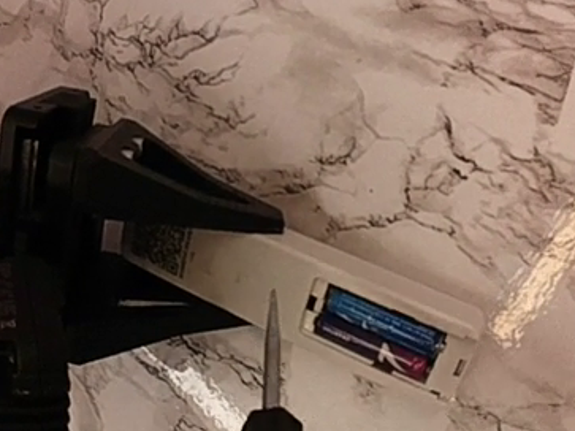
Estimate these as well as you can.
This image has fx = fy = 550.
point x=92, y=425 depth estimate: 24.2cm
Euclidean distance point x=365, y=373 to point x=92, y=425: 14.2cm
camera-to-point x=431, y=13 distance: 23.7cm
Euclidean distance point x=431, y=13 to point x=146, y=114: 15.2cm
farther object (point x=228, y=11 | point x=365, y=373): point x=228, y=11
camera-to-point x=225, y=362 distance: 22.8cm
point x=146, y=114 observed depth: 27.8cm
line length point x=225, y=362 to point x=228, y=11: 17.8cm
